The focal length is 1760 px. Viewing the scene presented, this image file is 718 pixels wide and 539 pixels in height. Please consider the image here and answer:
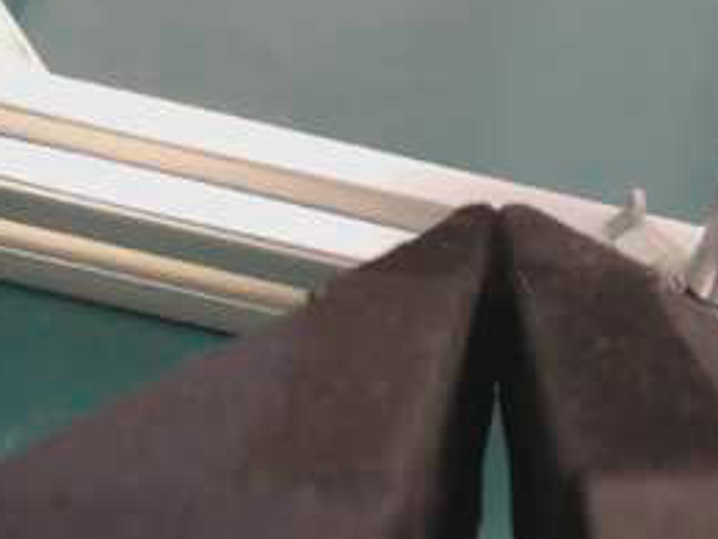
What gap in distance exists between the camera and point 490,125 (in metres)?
0.39

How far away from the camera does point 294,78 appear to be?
39.3cm

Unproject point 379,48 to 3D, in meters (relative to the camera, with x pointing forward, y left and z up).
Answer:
(0.403, -0.005, 0.051)

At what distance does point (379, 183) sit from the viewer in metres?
0.34

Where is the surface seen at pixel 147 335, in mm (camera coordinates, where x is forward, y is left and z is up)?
(345, 41, -13)

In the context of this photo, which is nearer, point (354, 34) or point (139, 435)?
point (139, 435)

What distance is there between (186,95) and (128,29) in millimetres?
24

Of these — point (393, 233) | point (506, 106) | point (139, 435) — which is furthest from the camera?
point (506, 106)

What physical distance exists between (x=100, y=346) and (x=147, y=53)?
0.08 meters

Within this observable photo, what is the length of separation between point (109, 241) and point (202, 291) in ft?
0.07

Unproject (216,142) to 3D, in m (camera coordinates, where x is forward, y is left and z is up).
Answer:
(0.343, 0.028, 0.025)

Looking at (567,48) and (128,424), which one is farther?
(567,48)

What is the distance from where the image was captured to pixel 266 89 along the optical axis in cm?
39.0

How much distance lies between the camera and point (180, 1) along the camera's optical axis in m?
0.41

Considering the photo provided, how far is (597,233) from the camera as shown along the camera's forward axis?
0.34 meters

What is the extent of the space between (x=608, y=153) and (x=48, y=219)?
12.8 cm

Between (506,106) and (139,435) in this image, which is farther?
(506,106)

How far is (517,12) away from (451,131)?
4.5 centimetres

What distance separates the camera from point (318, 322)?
11.5 centimetres

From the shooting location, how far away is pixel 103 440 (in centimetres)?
9.2

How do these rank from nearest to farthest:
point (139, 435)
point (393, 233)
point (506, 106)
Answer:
point (139, 435) < point (393, 233) < point (506, 106)

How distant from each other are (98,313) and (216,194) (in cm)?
3.4

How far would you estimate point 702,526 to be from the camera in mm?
78
